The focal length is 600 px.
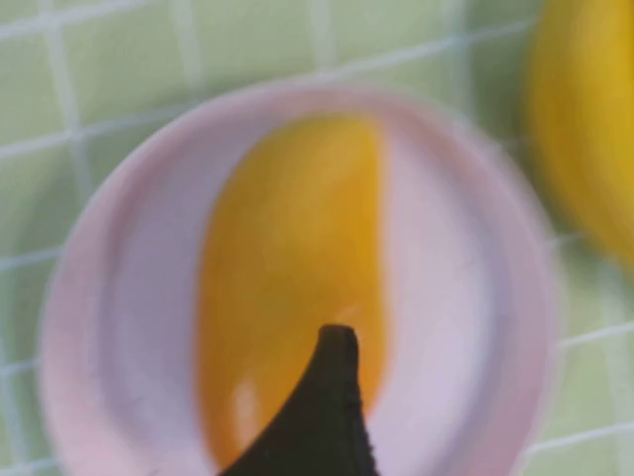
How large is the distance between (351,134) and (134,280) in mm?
99

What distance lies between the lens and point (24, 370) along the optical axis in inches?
9.30

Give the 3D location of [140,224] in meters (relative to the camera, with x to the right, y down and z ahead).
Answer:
(-0.064, -0.008, 0.223)

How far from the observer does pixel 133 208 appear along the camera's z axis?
0.718 ft

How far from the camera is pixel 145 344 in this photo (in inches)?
9.14

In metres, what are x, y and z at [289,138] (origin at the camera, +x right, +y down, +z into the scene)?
(-0.008, -0.036, 0.199)

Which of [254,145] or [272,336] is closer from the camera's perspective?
[272,336]

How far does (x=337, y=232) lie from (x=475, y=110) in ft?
0.251

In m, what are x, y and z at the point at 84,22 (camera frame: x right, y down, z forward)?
(-0.083, -0.082, 0.220)

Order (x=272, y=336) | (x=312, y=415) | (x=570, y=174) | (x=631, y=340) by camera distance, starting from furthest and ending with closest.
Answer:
(x=631, y=340) → (x=570, y=174) → (x=272, y=336) → (x=312, y=415)

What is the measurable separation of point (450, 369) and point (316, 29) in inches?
5.43

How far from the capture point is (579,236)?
230 millimetres

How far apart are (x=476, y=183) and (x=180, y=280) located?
4.58 inches

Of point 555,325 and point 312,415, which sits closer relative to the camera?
point 312,415

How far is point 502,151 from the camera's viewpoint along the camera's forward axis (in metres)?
0.225

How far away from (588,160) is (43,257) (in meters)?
0.199

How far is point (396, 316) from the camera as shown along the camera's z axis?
23.0cm

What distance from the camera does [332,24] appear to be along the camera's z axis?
0.219 metres

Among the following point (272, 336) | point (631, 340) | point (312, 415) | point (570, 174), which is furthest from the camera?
point (631, 340)

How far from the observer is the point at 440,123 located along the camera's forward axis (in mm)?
209

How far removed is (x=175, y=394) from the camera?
0.770ft

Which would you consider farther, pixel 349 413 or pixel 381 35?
pixel 381 35

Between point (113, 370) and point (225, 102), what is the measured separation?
11.0cm
